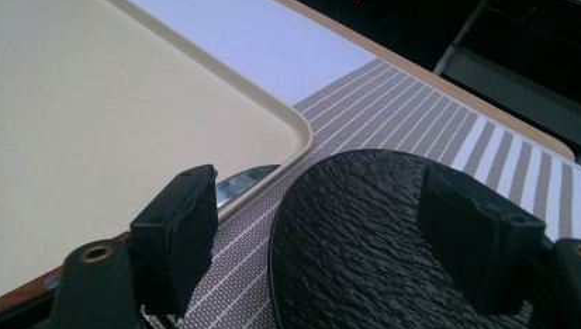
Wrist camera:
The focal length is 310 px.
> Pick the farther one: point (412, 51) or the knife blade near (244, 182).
The farther one is point (412, 51).
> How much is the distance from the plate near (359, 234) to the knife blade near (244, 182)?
I'd say 8.4 centimetres.
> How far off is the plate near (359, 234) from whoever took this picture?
19.7 centimetres or so.
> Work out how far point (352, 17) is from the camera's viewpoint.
Point (352, 17) sits about 172.4 centimetres away.
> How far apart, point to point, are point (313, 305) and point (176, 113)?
Roughly 17.8 centimetres in a straight line.
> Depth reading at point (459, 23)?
Roughly 143.2 centimetres.
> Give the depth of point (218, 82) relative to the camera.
About 28.7 centimetres.
